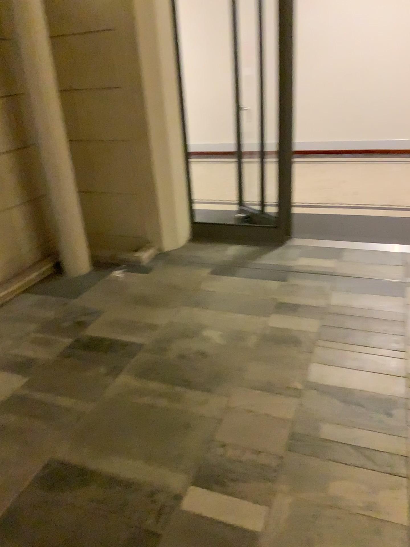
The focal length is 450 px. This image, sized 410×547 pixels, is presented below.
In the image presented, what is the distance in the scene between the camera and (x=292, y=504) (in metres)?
1.59

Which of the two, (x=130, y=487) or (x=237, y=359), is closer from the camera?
(x=130, y=487)

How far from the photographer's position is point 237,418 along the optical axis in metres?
1.99

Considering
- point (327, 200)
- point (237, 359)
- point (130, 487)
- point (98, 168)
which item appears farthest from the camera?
point (327, 200)

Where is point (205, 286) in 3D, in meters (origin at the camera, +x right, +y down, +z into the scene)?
(0.01, 0.13, 3.21)

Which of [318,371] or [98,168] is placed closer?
[318,371]

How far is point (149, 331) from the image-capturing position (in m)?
2.70

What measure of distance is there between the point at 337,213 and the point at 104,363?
294 cm

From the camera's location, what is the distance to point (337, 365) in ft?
7.48

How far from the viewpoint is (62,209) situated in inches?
130

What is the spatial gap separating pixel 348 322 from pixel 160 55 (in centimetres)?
232

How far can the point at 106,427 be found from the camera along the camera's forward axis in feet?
6.52

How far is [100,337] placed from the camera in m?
2.68

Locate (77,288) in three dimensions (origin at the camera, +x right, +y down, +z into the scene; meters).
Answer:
(-0.94, 0.15, 3.36)

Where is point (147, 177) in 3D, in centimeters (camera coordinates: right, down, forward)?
(-46, -72, 365)

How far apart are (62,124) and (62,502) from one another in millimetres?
2931

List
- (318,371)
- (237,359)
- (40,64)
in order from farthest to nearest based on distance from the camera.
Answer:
(40,64)
(237,359)
(318,371)

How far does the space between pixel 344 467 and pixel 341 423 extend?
23 cm

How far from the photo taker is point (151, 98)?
3.42 meters

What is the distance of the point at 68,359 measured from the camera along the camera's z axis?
8.21 ft

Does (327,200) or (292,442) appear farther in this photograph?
(327,200)

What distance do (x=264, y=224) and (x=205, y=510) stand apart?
2777 millimetres

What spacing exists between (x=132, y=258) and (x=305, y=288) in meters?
1.43
